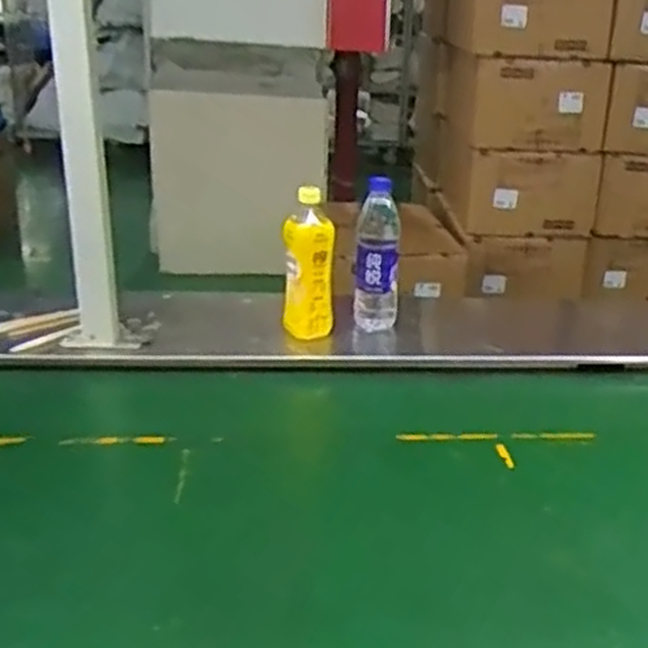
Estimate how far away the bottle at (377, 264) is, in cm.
124.5
